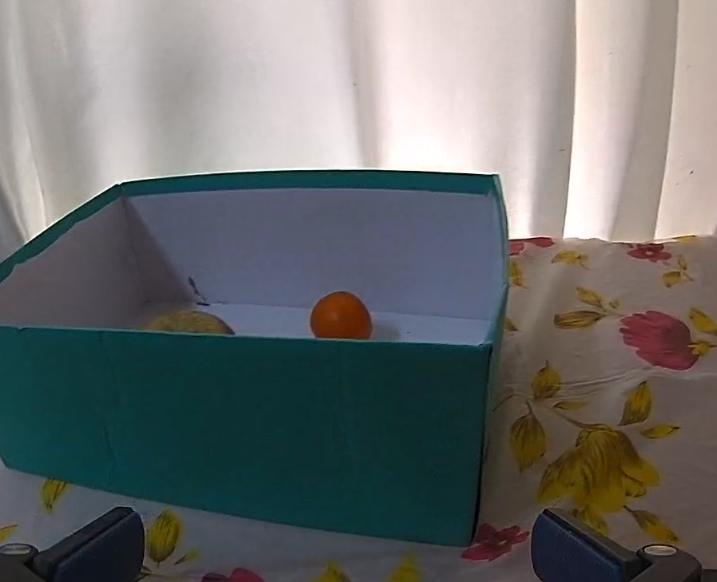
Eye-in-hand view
Q: closer one? the surface at 347,61 / the surface at 99,373
Return JSON.
A: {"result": "surface at 99,373"}
Q: Is it the surface at 449,200 or the surface at 382,567 that's closer to the camera? Return JSON.
A: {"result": "surface at 382,567"}
Q: Give an estimate of the distance between the surface at 382,567 and the surface at 206,572. Use metres. Return JSON.
A: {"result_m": 0.082}
Q: Looking at this photo, what's the depth of the surface at 206,572 (metres)? Return JSON.
A: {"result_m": 0.245}
